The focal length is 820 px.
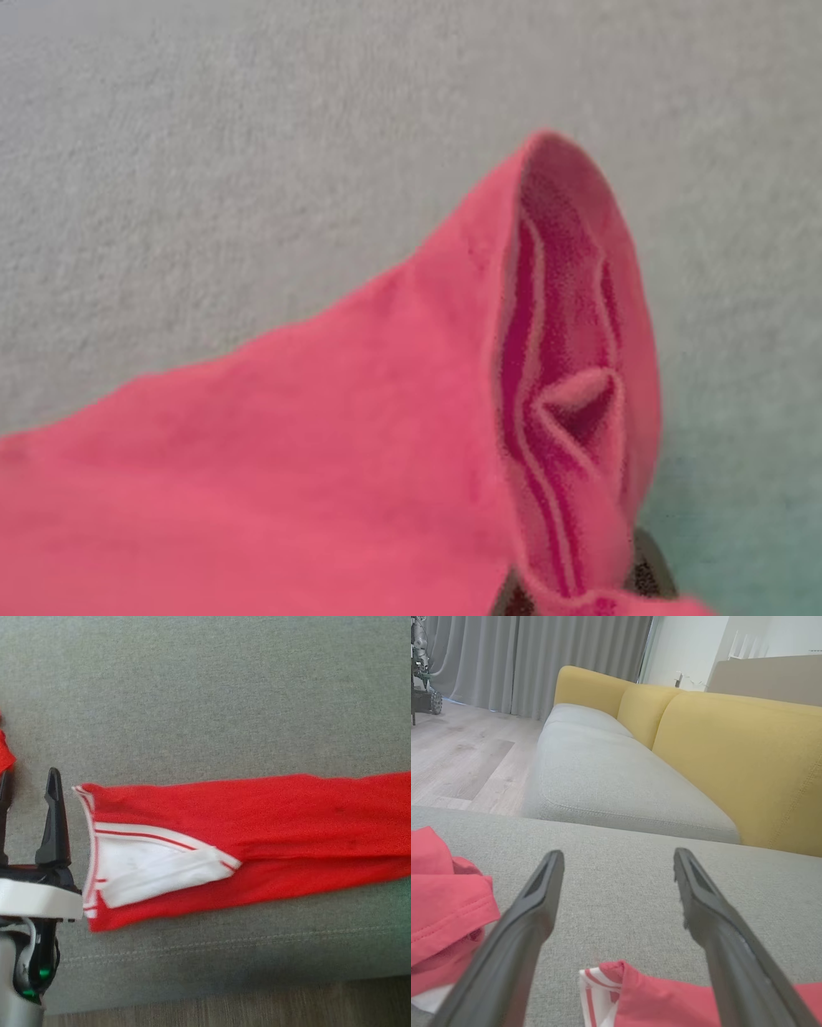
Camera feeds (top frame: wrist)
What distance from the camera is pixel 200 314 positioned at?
0.175 meters

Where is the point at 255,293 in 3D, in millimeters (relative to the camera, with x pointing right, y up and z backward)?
(-30, 2, -175)

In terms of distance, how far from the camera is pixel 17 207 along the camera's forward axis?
0.732 feet

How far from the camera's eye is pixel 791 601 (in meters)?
0.103

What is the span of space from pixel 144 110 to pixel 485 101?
9.4 cm

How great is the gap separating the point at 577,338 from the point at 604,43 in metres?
0.127

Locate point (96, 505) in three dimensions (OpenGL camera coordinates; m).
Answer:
(-0.048, -0.031, -0.134)

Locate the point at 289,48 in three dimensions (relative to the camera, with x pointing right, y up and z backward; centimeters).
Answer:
(-3.1, 6.8, -25.0)

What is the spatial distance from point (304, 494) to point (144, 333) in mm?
65

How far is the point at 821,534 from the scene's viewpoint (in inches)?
4.25

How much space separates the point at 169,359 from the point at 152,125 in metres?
0.089

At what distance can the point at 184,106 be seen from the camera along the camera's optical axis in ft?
0.788

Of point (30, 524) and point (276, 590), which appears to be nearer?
point (276, 590)

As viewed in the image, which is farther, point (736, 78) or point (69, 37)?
point (69, 37)

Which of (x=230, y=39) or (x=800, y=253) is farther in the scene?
(x=230, y=39)

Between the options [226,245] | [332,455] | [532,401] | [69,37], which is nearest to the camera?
[532,401]

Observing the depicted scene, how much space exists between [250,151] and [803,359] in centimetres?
13.8

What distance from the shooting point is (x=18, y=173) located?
0.236 metres

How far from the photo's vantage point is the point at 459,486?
0.115 meters

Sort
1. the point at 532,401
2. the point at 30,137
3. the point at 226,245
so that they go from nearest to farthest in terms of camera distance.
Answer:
the point at 532,401 < the point at 226,245 < the point at 30,137

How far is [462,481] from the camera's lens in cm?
11.5

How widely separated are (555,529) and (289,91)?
16.8 cm

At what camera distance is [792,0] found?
0.691ft
